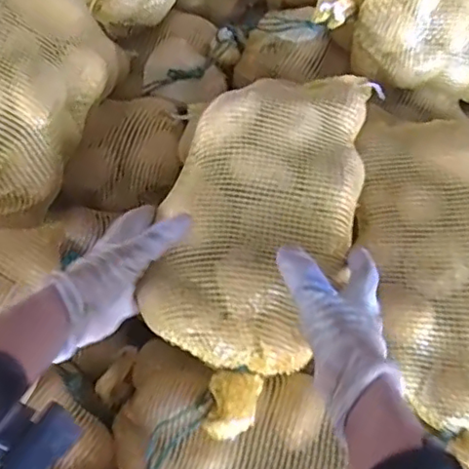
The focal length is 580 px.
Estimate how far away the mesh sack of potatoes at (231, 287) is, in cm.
54.5
